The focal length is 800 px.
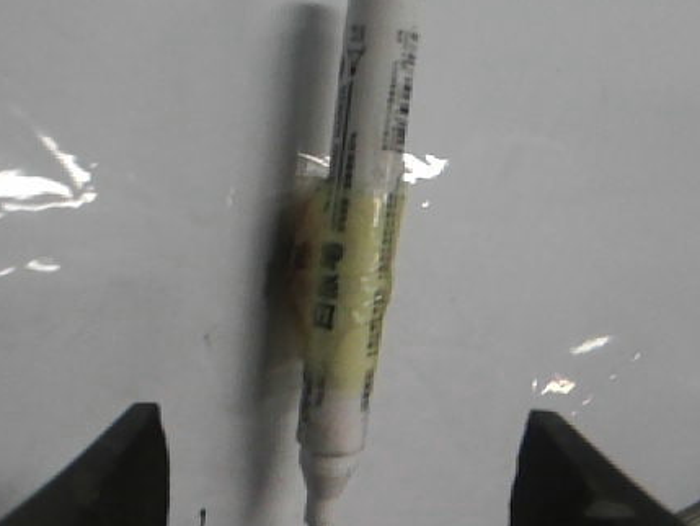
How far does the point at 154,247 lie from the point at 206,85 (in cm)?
3.5

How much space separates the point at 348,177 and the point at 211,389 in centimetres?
5.5

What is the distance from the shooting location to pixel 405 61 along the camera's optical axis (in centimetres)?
17.0

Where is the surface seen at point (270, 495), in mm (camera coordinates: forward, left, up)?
(189, 19, -54)

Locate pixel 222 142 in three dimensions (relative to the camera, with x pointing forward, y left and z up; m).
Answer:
(0.168, 0.027, 0.025)

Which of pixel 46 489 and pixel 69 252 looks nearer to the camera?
pixel 46 489

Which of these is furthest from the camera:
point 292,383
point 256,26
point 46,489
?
point 292,383

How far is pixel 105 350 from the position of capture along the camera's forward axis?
0.16m

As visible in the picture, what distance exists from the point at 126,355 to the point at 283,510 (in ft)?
0.19

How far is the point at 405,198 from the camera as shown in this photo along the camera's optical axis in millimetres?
196

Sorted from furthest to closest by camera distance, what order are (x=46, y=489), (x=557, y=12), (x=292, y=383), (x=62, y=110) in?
(x=557, y=12), (x=292, y=383), (x=62, y=110), (x=46, y=489)

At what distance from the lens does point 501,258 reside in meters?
0.22

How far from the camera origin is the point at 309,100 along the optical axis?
7.11 inches

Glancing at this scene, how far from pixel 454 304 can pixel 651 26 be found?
10.8 centimetres

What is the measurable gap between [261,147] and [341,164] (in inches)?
0.72

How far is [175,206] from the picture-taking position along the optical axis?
0.538 ft

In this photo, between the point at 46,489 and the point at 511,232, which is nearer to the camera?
the point at 46,489

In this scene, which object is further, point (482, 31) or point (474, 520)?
point (474, 520)

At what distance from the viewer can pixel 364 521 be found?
207 mm

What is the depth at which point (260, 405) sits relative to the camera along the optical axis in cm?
18.5

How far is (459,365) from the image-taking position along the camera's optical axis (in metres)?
0.22

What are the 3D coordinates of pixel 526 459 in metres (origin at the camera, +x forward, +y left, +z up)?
(0.111, -0.024, -0.027)
